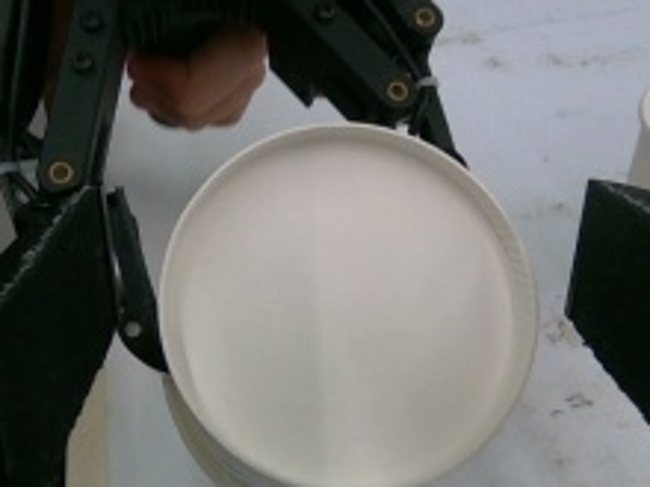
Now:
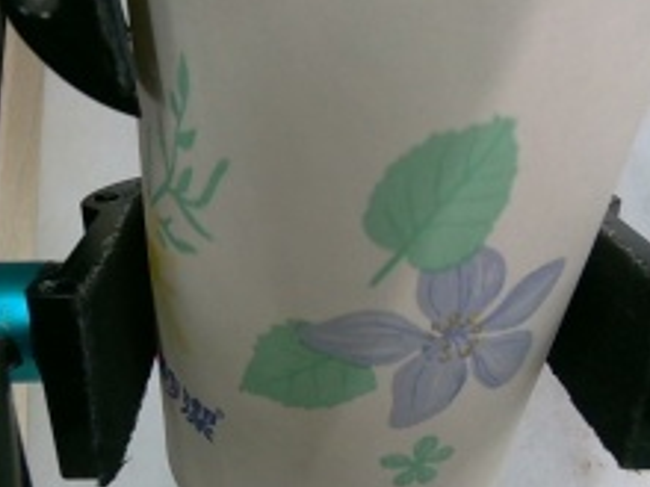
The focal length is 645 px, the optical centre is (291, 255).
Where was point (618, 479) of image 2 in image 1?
[589, 470]
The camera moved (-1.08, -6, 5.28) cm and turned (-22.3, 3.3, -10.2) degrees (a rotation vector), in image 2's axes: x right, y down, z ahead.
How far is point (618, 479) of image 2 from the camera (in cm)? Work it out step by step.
Match in image 1: (589, 470)
Lens distortion: small
Corrected for the turn = (589, 470) rotated by (22.3, -3.3, 10.2) degrees = (511, 252)
Disparity in y = 252 - 479 = -227 px
Pixels from centre = 252 - 255 = -3 px
Depth = (focal length × move down - pixels from centre × move ahead) / disparity = (645 × (-6) - (-3) × 5.28) / (-227) = (-3870 - (-15.84)) / (-227) = -3854.16 / (-227) = 17.0 cm
